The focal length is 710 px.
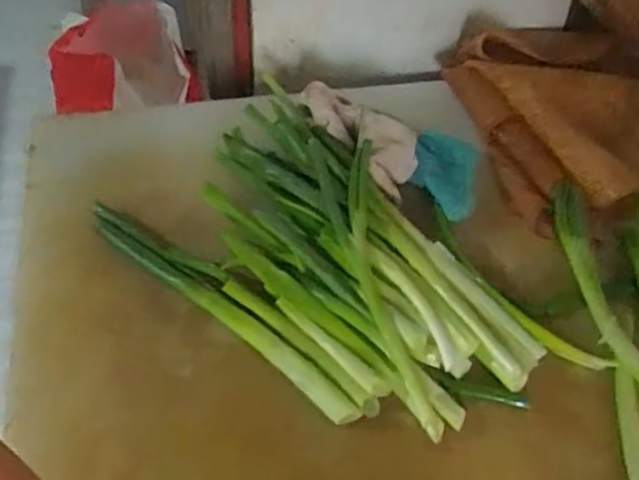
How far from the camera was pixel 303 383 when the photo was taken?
0.583m

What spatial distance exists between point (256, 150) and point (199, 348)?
22.5 centimetres

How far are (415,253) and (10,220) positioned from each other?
53.52 inches

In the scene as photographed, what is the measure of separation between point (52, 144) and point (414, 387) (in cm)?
47.6

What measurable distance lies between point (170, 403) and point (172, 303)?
9.2cm

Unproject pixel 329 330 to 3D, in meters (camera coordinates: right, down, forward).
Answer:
(0.008, 0.077, 0.608)

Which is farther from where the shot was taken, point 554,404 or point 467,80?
point 467,80

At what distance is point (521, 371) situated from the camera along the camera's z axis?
59.3cm

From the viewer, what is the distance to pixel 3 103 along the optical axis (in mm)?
2027

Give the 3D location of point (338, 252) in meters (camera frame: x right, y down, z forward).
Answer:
(0.018, 0.011, 0.637)

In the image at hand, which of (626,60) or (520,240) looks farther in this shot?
(626,60)

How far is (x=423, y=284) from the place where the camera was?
0.635 m

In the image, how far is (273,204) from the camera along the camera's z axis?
2.201ft

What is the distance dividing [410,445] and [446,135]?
37.8 centimetres

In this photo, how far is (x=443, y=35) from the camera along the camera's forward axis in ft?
2.896

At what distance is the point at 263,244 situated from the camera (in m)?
0.663

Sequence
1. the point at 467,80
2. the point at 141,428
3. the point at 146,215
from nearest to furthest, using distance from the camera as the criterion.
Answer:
the point at 141,428, the point at 146,215, the point at 467,80

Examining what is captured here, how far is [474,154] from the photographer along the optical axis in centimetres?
74.9

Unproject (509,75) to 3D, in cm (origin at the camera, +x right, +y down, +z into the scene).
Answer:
(21.6, -18.6, 79.4)

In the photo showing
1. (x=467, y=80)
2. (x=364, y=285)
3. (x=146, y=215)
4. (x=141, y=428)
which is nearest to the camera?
(x=141, y=428)

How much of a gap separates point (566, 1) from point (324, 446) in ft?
2.092

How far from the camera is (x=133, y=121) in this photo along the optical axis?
0.795 metres

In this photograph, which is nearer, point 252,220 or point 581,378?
point 581,378
